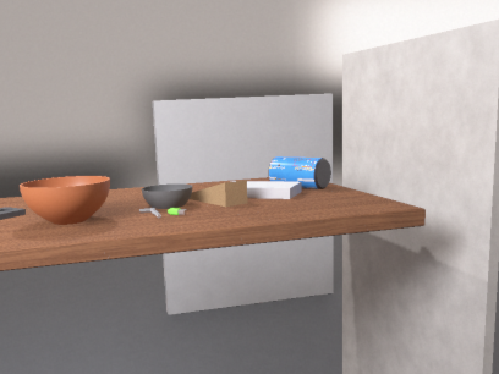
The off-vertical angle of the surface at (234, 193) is 0°.
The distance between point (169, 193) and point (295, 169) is 0.301 m.
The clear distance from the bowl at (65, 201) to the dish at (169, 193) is 0.075 m.
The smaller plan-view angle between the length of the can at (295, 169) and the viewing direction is 52°.
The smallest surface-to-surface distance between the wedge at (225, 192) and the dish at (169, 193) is 0.021 m.
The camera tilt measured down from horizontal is 8°.
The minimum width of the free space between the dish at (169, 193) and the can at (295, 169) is 0.215 m.
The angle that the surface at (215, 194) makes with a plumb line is 0°.
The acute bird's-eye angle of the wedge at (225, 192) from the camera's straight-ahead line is 38°.
